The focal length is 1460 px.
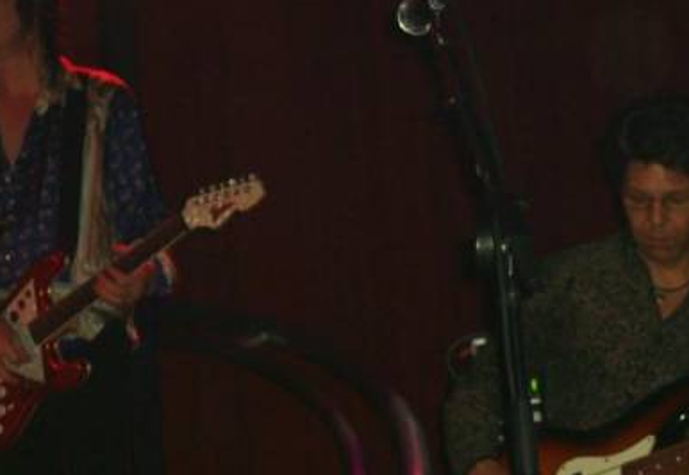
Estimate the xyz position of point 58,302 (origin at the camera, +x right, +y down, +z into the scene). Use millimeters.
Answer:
(-706, 161, 3631)

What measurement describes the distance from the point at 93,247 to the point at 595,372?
138 centimetres

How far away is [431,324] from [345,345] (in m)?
0.29

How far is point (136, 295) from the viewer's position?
11.9 feet

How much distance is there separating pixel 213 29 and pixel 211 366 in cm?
109

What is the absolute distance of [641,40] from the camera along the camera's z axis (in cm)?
476

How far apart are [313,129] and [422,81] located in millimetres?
393

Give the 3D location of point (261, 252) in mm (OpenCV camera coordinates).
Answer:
(-268, 49, 4729)

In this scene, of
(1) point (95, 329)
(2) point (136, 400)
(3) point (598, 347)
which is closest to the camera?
(3) point (598, 347)

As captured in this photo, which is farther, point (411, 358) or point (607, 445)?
point (411, 358)

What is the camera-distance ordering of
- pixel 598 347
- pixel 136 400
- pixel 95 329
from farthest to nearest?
pixel 136 400
pixel 95 329
pixel 598 347

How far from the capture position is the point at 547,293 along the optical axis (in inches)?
122

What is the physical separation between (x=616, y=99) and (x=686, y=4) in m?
0.38

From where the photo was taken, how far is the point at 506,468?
301 centimetres

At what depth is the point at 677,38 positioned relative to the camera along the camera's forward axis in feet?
15.6

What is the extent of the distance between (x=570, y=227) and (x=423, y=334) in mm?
594

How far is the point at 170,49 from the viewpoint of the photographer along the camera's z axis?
15.5 feet

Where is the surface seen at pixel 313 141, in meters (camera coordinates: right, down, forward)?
(-0.10, -0.31, 4.75)

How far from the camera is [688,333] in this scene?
309cm

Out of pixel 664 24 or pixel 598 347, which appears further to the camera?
pixel 664 24

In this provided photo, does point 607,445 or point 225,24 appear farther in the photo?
point 225,24

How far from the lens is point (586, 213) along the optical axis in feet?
15.6

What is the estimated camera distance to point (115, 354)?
3676 millimetres
